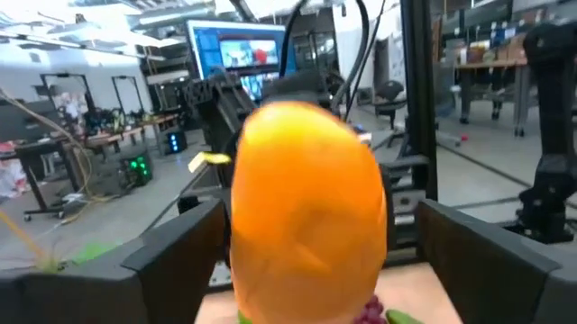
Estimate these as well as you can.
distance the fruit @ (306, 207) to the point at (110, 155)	17.3 ft
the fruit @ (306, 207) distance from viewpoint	0.3 ft
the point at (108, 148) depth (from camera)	15.0 ft
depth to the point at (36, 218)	12.8 ft
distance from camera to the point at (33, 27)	14.4 ft
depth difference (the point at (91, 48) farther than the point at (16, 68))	2.3 ft
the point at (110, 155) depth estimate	14.9 ft
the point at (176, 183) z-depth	14.6 ft
